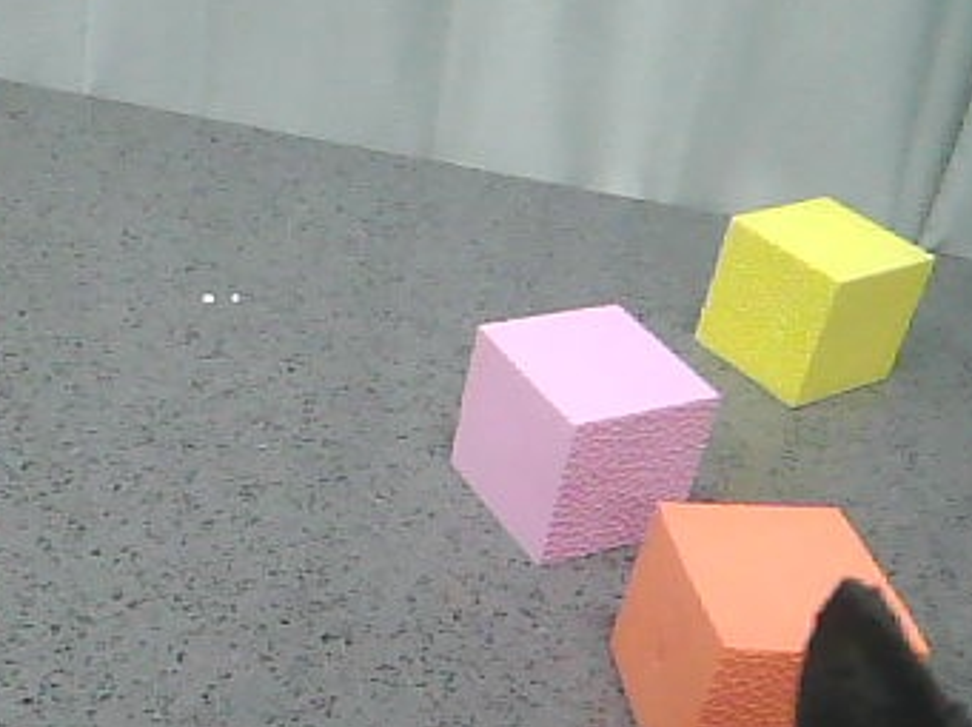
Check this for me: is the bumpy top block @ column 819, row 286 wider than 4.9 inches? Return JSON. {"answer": false}
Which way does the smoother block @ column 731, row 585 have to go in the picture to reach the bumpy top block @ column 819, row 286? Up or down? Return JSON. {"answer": "up"}
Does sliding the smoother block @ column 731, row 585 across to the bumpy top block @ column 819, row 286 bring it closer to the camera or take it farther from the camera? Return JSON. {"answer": "farther"}
